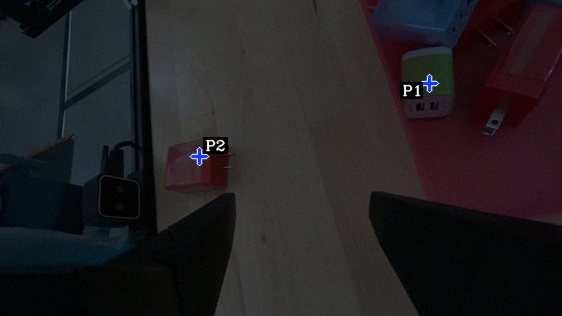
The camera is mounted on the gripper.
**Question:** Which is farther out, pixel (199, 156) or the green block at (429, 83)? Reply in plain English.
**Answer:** Pixel (199, 156) is the farther one.

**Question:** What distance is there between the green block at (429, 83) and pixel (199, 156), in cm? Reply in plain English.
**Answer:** Just about 19.8 centimetres.

